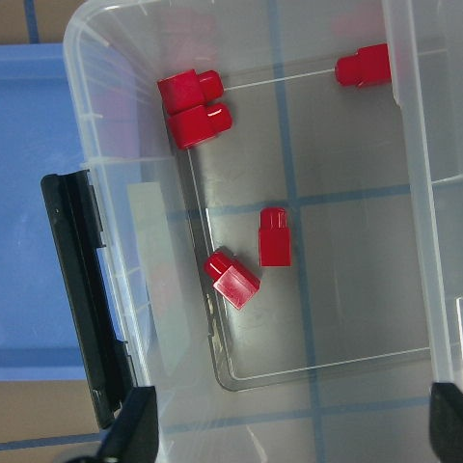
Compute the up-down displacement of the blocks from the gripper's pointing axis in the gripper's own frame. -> 2.5 cm up.
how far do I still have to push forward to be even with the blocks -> 27.8 cm.
